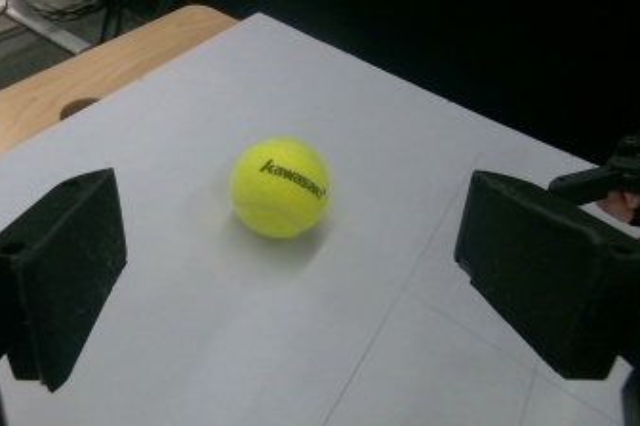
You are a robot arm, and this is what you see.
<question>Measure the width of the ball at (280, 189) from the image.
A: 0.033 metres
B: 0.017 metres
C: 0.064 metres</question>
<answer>C</answer>
